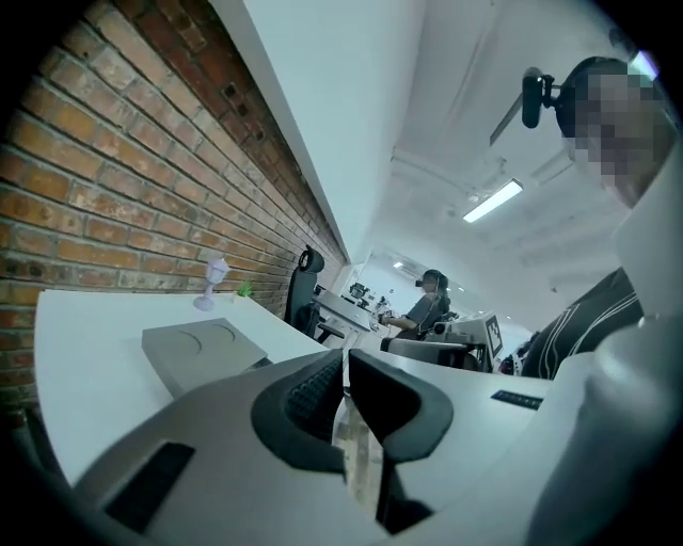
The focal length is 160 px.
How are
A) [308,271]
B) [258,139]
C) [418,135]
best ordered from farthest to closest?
[418,135]
[308,271]
[258,139]

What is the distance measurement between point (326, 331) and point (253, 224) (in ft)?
3.206

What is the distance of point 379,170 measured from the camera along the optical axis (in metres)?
1.592

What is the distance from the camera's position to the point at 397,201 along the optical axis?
120.17 inches

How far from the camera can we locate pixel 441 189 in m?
2.081

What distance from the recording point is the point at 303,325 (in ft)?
3.113

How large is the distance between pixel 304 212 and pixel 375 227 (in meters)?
2.602

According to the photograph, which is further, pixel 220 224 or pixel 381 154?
pixel 381 154

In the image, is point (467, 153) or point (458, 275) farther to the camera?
point (458, 275)

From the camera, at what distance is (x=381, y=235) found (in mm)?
3317

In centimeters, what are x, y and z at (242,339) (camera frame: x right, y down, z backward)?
(-26.3, 18.0, -36.7)

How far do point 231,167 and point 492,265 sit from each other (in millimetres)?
4400

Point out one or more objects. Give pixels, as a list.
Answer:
- lid [197,348]

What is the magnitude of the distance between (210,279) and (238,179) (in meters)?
0.349

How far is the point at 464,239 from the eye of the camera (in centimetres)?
290.8

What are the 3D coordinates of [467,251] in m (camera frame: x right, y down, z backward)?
(2.667, -0.441, -2.917)

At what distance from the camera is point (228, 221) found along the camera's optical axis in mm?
502

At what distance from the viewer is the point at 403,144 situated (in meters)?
1.618
